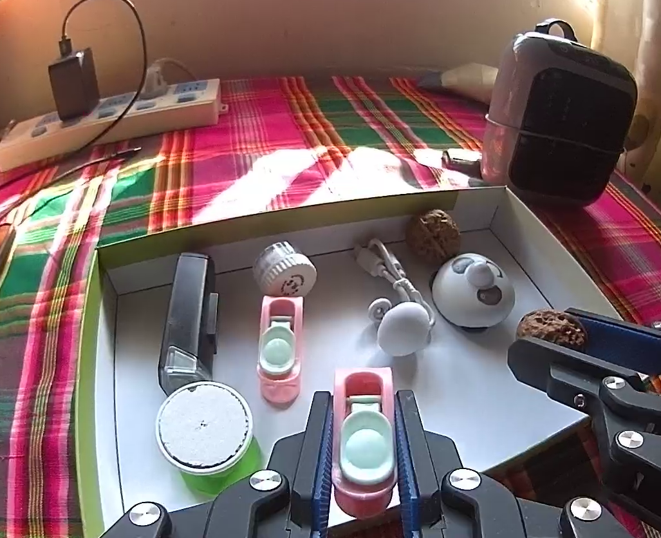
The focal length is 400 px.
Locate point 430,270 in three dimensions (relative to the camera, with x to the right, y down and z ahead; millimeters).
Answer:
(55, 1, 217)

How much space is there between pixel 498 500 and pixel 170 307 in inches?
5.53

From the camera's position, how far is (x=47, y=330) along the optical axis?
17.7 centimetres

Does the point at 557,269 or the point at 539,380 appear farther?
the point at 557,269

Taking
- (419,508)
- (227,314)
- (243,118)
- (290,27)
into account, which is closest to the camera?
(419,508)

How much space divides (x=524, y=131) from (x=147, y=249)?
244 millimetres

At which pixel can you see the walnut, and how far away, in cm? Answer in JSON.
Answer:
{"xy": [550, 327], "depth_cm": 13.1}

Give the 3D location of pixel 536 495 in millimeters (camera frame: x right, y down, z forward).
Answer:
(86, 95, 131)

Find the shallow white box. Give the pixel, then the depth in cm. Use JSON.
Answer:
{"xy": [104, 353], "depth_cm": 15.6}

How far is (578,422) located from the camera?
0.135 m

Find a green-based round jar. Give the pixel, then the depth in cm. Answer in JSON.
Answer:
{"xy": [205, 437], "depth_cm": 11.4}

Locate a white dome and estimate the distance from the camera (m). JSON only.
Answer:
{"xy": [470, 299], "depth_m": 0.186}

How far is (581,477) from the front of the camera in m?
0.135

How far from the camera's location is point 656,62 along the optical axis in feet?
0.954

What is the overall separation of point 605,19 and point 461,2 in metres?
0.202

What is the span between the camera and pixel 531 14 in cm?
45.0

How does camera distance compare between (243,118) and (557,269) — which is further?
(243,118)

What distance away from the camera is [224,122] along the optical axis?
0.353 metres

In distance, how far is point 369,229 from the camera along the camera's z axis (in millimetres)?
220

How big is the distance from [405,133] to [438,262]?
0.192 m

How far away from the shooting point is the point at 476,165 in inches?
12.13

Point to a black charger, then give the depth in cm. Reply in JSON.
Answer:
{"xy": [74, 86], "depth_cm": 29.7}

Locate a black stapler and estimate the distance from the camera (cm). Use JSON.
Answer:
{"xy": [188, 315], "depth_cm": 15.7}
